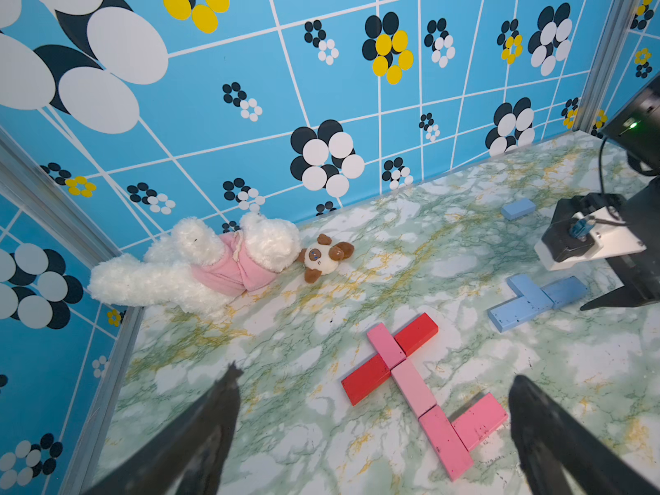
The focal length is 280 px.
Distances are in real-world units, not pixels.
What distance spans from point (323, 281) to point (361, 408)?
214 mm

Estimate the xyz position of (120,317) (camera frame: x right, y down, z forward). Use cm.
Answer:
(-40.4, 12.7, 61.9)

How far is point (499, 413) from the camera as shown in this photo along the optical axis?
30.5 cm

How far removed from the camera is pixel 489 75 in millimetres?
580

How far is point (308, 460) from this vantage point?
344 millimetres

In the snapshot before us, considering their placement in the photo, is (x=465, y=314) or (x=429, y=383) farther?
(x=465, y=314)

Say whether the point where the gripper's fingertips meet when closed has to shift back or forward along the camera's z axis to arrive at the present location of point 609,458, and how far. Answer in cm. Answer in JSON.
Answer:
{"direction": "back", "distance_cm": 4.0}

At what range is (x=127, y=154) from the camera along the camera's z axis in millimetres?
523

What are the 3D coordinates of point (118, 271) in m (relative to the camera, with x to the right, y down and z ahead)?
(-0.308, 0.031, 0.465)

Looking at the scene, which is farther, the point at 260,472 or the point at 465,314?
the point at 465,314

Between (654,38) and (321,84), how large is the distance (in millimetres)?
764

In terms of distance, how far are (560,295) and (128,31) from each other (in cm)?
71.9

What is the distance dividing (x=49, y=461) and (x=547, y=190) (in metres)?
0.926

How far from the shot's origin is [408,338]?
39.6 cm

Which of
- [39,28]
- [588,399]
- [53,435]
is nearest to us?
[588,399]

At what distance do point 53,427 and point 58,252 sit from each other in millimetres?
249

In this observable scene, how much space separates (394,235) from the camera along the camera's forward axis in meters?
0.557

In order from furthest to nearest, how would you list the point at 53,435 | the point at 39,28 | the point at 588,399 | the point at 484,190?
the point at 484,190 > the point at 53,435 > the point at 39,28 > the point at 588,399

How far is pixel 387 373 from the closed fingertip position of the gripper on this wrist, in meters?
0.303

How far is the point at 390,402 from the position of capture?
35.6cm

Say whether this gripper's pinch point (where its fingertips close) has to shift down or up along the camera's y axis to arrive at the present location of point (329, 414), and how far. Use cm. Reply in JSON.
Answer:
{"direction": "down", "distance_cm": 15.3}

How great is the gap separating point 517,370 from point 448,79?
1.805 ft

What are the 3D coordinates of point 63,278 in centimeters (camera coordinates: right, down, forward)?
(-43.5, 4.6, 53.3)

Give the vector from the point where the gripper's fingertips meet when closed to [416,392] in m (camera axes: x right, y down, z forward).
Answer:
(0.096, 0.124, 0.246)

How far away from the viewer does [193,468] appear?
0.089 meters

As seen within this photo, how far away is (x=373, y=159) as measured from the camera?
0.644 metres

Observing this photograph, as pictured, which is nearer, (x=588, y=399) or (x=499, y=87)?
(x=588, y=399)
